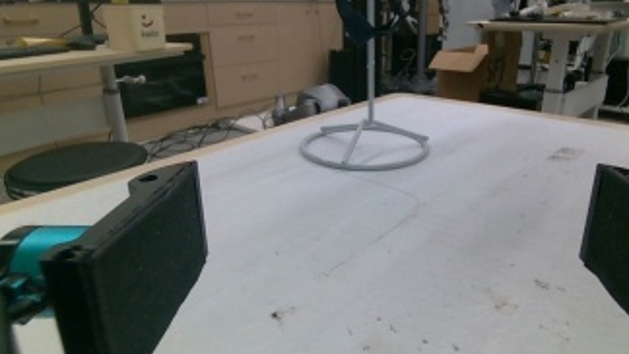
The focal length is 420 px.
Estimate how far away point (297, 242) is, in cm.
27.9
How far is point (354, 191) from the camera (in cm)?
35.2
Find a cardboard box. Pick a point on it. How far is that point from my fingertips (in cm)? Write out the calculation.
Where the fingertips would meet: pixel (387, 189), depth: about 11.4 cm
Cardboard box: pixel (134, 20), depth: about 140.7 cm
Forward = object depth - fingertip depth = 140.7 - 11.4 = 129.3 cm
Right of the fingertips: about -73.8 cm
Down from the fingertips: about -48.0 cm
Distance = sqrt(forward^2 + right^2 + down^2) = sqrt(129.3^2 + (-73.8)^2 + (-48.0)^2) = 156.4 cm
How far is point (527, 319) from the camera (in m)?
0.209
